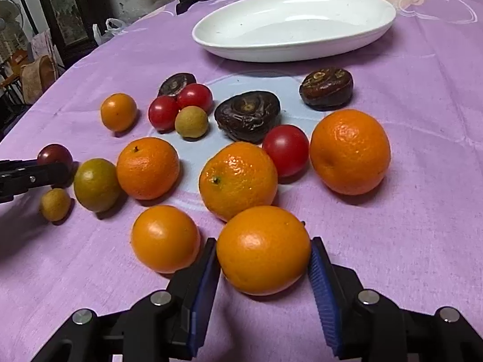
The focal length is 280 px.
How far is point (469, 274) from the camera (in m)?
0.098
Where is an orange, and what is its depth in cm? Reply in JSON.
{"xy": [263, 247], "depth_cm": 10.0}
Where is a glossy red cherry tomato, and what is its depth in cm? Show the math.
Location: (286, 144)
Opposite edges: (276, 127), (300, 170)
Size in pixels = sqrt((300 - 276)**2 + (170 - 127)**2) = 49 px
True size ~ 2.8 cm
Distance = focal length * true size / size in pixels = 280 * 2.8 / 49 = 16.0 cm
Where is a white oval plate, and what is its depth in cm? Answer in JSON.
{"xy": [298, 24], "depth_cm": 32.5}
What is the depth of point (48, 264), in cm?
14.6
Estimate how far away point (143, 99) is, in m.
0.272
